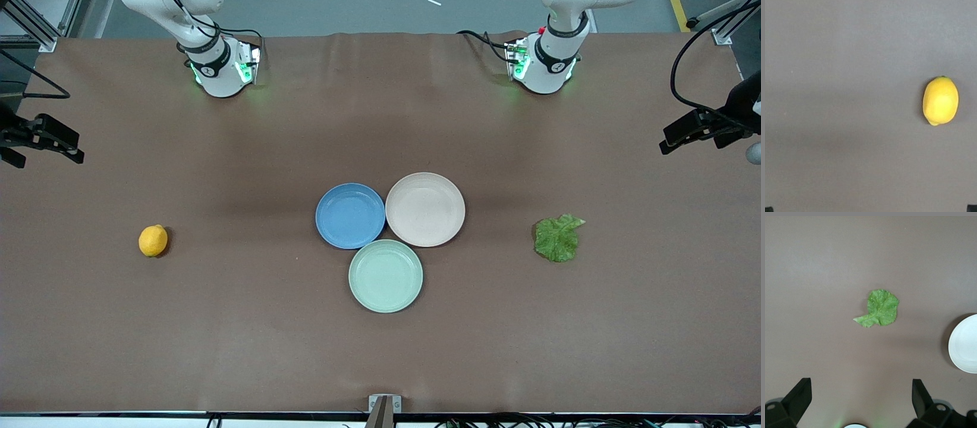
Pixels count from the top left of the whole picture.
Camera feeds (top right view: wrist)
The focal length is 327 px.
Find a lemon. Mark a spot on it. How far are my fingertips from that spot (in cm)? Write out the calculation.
Where the fingertips would meet: at (871, 211), depth ≈ 16.4 cm
Lemon: at (941, 101), depth ≈ 57.5 cm
Forward = object depth − fingertip depth = 57.5 − 16.4 = 41.1 cm
Right of the fingertips ≈ 9.7 cm
Down from the fingertips ≈ -4.5 cm
Straight-line distance = √(forward² + right² + down²) = √(41.1² + 9.7² + (-4.5)²) = 42.5 cm
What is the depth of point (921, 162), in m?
0.648
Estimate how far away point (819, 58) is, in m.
0.620
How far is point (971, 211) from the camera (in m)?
0.143
